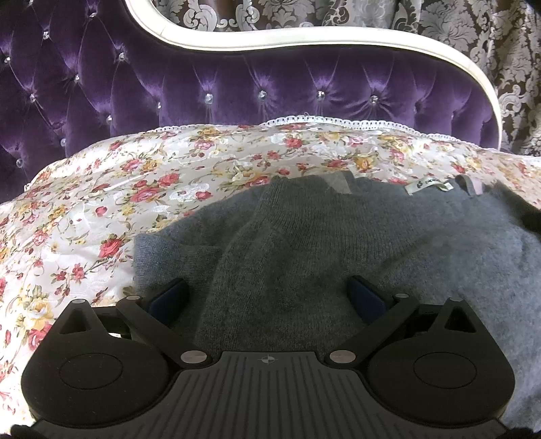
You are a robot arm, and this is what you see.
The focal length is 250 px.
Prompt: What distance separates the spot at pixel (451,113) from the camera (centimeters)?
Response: The distance between the lens and the spot at pixel (451,113) is 35.6 centimeters.

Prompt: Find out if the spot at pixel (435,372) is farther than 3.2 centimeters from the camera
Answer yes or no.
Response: Yes

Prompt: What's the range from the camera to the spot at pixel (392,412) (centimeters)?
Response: Looking through the camera, the spot at pixel (392,412) is about 3.8 centimeters away.

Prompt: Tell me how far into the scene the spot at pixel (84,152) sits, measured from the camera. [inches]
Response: From where the picture was taken, the spot at pixel (84,152) is about 11.6 inches away.

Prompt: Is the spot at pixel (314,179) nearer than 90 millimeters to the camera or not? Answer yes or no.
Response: No

